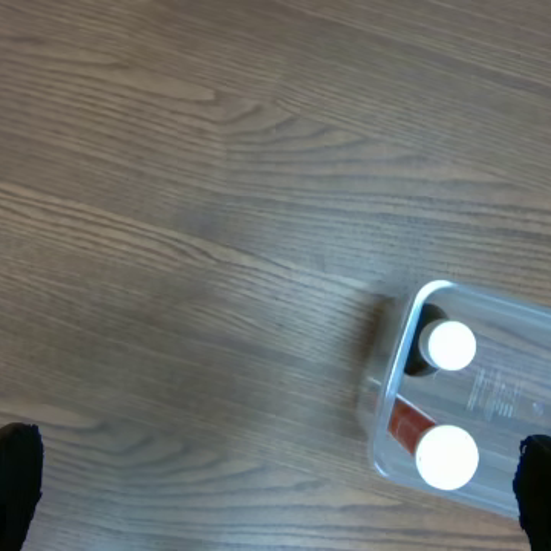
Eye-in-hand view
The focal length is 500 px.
Is the container located at [518, 383] more or less of a hazard to an arm working on the right side of the view than to one on the left?
Answer:
more
Would lifting the container located at [518, 383] straight up in the picture leave it on the left side of the image?
Answer:
no
